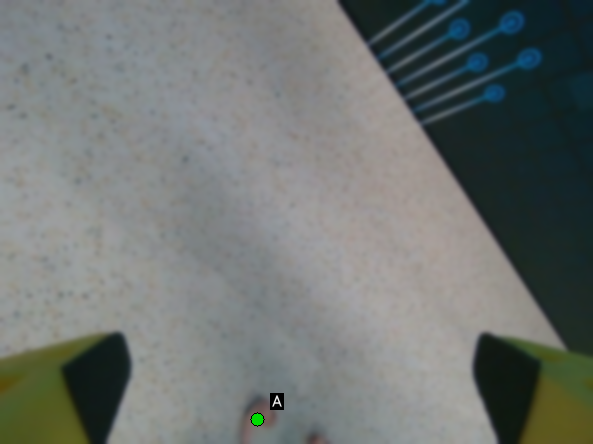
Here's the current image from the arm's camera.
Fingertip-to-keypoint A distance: 20.0 centimeters.
